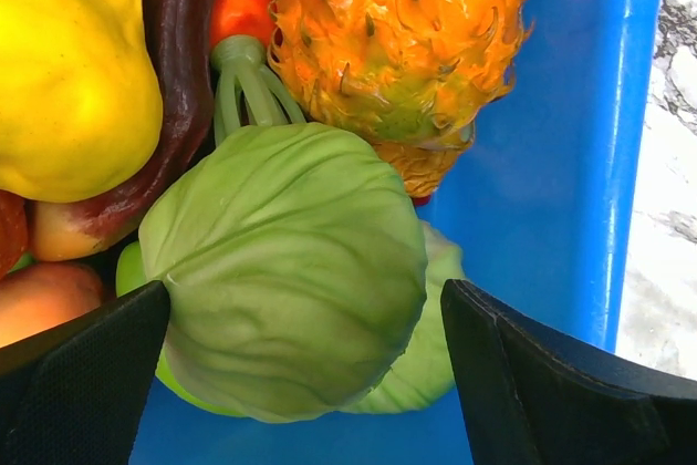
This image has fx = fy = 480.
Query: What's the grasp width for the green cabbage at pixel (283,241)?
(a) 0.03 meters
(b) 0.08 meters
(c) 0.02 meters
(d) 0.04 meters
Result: b
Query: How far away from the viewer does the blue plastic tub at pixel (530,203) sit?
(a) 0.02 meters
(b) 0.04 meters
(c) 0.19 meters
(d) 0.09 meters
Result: c
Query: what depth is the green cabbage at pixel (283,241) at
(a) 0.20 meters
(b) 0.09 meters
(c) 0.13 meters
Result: c
